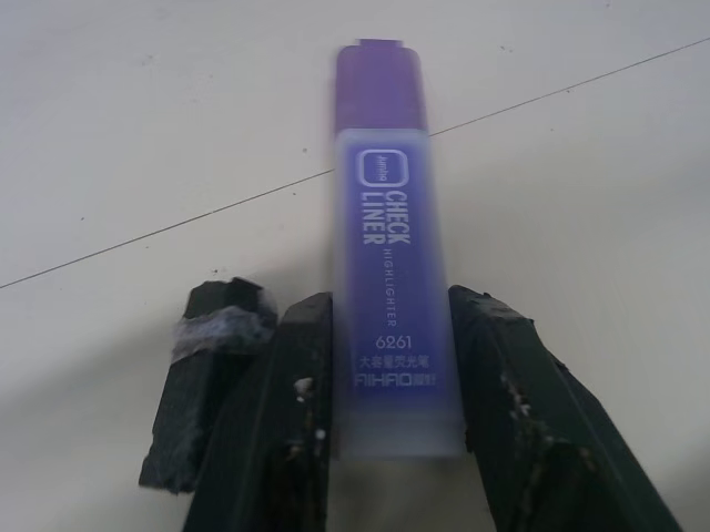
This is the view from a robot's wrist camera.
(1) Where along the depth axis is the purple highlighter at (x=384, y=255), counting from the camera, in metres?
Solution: Estimated at 0.092 m.
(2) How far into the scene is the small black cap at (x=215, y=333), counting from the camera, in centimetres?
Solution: Around 8.2 cm.
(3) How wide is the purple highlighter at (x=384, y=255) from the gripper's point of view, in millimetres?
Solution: It's about 22 mm across.
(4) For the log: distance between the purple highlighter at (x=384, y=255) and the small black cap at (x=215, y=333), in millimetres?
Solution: Around 37 mm.
